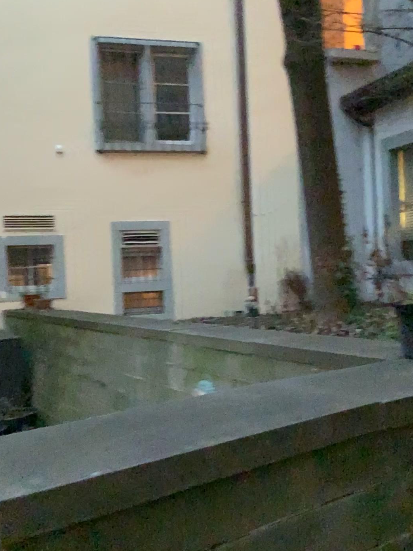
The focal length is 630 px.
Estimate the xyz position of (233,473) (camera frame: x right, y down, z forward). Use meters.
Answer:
(0.06, 0.46, 1.46)

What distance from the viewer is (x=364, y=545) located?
68.5 inches

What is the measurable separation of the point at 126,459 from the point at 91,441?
0.61 ft

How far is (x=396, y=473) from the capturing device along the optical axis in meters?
1.85

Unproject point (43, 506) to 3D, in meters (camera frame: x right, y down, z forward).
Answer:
(-0.30, 0.43, 1.16)

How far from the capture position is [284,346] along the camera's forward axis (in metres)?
3.21

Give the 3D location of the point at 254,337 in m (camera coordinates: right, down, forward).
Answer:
(0.27, 0.35, 3.52)

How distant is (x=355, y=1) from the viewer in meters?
4.48

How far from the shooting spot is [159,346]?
4323 millimetres

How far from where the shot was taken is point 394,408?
1.84 m

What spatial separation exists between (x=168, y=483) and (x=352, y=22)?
406 centimetres

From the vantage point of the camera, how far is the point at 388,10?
4521mm

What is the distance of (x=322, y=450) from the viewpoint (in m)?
1.65

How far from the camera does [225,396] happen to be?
1.87 metres
